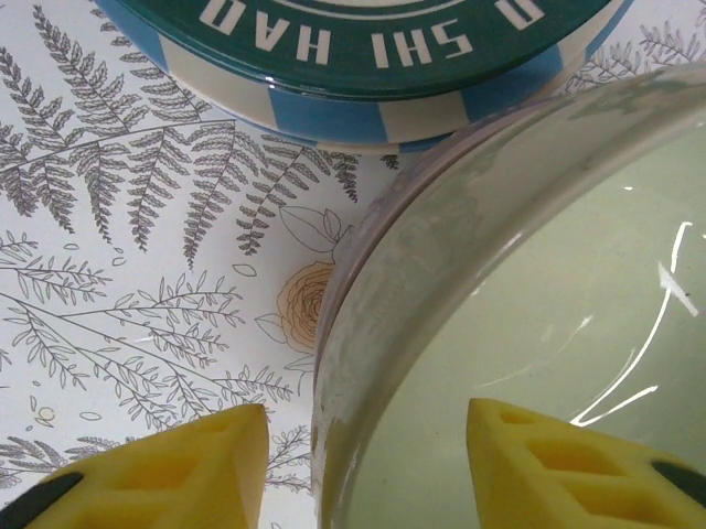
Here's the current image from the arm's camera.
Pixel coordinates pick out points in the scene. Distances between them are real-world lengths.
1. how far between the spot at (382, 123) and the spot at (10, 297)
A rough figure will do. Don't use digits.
fifteen centimetres
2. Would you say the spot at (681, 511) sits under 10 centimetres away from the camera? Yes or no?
yes
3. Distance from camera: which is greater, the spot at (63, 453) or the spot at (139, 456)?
the spot at (63, 453)
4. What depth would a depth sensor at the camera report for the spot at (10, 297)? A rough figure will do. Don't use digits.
sixteen centimetres
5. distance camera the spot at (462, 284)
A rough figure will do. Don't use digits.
six centimetres
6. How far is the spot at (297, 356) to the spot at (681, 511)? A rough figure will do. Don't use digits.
fourteen centimetres
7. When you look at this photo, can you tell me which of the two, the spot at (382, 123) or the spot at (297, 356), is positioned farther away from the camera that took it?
the spot at (297, 356)
